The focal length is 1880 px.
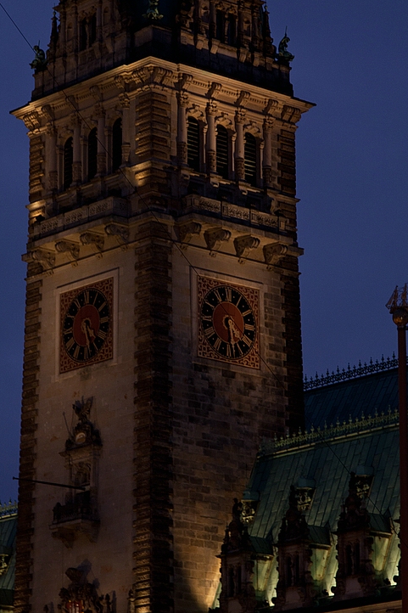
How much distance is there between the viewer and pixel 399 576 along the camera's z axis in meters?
77.1

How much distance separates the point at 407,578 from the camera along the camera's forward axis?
201 ft

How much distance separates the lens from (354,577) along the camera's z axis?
3086 inches

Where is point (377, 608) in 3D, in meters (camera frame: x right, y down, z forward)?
(7.01, 12.22, 76.34)

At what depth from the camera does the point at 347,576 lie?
78.7 metres

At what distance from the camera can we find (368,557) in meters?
78.2

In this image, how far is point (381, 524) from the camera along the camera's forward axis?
79672mm

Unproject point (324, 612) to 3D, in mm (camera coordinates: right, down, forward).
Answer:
(5019, 12745, 78513)

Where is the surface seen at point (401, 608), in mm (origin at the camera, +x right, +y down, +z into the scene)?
(7829, 11946, 74655)

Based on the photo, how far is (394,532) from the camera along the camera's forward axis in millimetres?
79370

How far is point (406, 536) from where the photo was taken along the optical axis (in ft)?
211

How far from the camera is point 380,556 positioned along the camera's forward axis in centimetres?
7875
